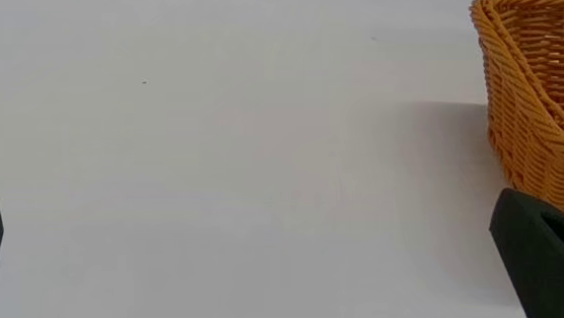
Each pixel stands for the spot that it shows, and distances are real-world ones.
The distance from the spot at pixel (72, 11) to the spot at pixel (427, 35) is 32.2cm.
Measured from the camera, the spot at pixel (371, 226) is 41.3cm away.
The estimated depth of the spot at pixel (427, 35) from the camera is 63.1cm.
